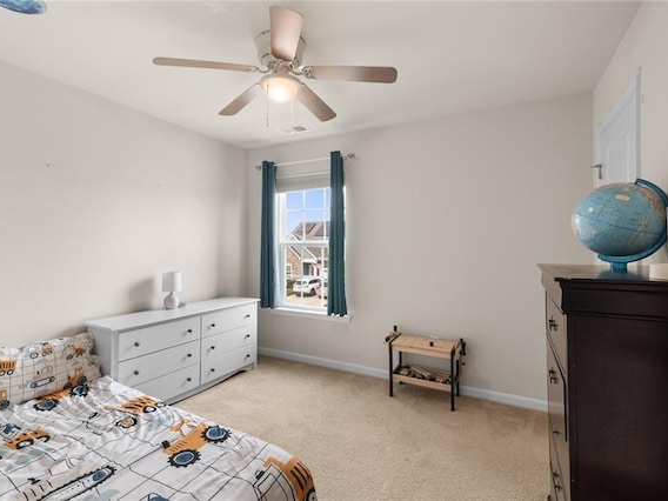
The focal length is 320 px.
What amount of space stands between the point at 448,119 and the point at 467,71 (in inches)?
31.8

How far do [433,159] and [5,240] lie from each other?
3504 millimetres

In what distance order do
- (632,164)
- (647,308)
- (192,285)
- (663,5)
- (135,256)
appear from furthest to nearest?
(192,285) → (135,256) → (632,164) → (663,5) → (647,308)

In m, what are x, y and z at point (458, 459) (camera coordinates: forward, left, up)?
(2.14, -0.81, -1.36)

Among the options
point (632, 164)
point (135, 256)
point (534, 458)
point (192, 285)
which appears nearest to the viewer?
point (632, 164)

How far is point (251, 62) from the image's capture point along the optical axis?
220 centimetres

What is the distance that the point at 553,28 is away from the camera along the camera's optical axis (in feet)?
6.18

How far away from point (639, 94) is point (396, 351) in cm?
256

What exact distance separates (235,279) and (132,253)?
134 centimetres

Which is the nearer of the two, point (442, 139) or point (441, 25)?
point (441, 25)

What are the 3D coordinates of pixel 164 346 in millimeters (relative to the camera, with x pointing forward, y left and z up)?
(2716, 1446, -813)

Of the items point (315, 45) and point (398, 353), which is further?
point (398, 353)

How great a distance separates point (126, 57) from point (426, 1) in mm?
1918

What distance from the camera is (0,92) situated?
2.18 meters

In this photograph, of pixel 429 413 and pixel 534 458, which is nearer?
pixel 534 458

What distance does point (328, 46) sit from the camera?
6.62 ft

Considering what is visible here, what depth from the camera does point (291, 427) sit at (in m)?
2.48

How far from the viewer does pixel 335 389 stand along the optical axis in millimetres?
3155

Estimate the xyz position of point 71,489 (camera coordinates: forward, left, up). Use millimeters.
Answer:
(1247, 1033, -938)

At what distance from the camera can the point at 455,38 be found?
77.2 inches

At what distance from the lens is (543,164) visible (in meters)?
2.79

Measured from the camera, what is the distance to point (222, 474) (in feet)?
4.38

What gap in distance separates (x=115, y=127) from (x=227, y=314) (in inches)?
79.2
